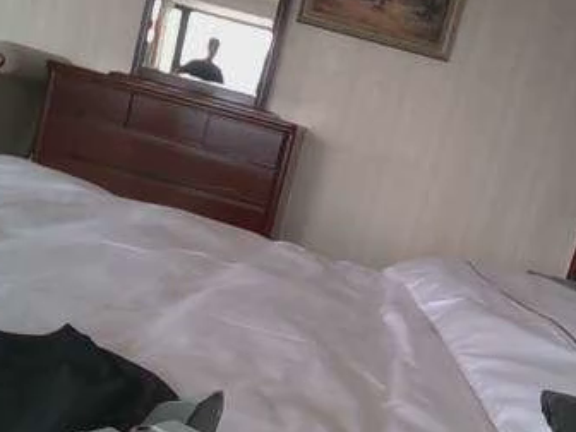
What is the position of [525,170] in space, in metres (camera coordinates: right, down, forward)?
(1.252, -0.241, 3.452)

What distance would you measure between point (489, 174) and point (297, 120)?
1047mm

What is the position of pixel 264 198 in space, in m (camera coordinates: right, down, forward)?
(-0.100, -0.081, 3.125)

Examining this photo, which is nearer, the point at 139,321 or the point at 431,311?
the point at 139,321

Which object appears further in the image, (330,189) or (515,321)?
(330,189)

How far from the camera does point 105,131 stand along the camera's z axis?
3.154m

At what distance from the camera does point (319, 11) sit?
346.0 centimetres

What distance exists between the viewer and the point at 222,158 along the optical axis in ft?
10.238

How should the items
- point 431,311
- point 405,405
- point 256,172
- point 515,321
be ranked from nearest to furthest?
point 405,405
point 515,321
point 431,311
point 256,172

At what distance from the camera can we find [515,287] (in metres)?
1.366

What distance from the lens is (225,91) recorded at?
3534 mm

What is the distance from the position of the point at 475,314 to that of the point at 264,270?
0.378 metres

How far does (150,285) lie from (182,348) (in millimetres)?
229

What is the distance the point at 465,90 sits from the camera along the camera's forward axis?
11.289 ft

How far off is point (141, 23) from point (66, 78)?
583 millimetres

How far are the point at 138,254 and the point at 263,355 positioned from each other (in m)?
0.396

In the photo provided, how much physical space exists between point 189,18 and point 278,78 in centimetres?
53.3

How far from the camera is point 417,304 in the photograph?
4.177 feet

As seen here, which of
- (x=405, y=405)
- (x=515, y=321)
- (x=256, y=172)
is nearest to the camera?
(x=405, y=405)

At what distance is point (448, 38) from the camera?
11.188 ft

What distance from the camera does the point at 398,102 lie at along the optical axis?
348.4 centimetres

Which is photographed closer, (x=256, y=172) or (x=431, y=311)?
(x=431, y=311)

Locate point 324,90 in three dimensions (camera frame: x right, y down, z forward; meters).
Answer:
(0.197, -0.652, 3.515)
